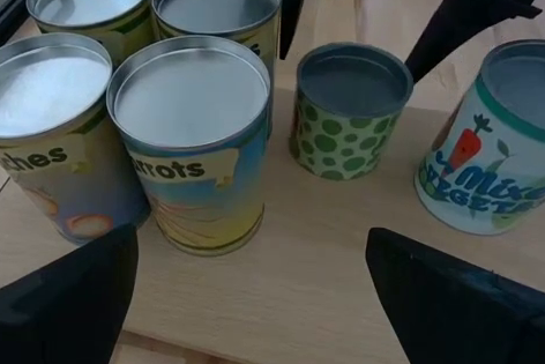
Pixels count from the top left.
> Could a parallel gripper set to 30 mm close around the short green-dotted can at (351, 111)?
nope
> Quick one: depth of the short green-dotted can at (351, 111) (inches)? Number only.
8.2
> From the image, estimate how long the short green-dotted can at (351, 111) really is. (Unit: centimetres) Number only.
8.4
